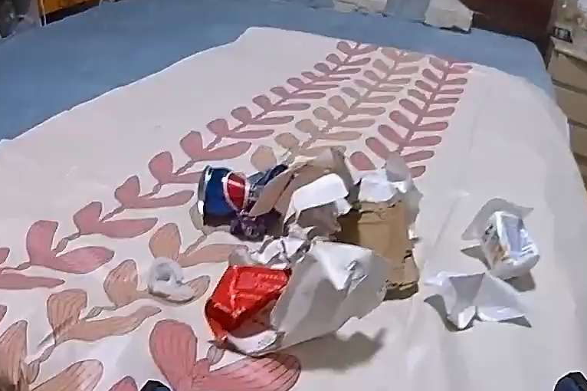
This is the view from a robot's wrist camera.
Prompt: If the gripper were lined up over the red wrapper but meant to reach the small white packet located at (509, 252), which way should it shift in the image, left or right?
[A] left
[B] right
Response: [B] right

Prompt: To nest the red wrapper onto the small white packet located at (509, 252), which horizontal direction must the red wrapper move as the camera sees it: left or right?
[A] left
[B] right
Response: [B] right

